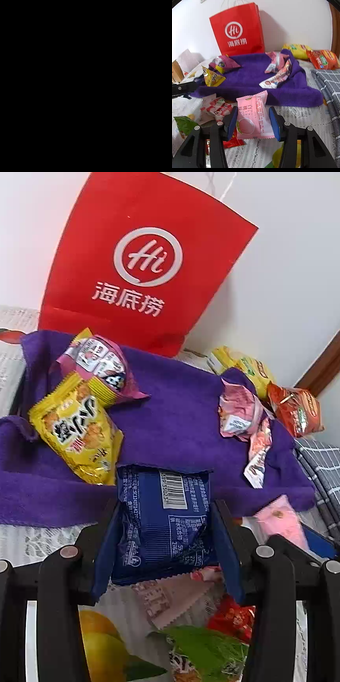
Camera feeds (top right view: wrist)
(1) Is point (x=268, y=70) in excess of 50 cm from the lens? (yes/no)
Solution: no
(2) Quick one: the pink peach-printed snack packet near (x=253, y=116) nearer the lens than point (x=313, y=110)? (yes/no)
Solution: yes
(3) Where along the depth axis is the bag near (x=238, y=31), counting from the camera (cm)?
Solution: roughly 28.6 cm
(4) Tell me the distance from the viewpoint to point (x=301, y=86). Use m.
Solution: roughly 0.140 m
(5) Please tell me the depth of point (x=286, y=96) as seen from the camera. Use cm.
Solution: roughly 13.8 cm
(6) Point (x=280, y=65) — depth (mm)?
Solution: roughly 216 mm
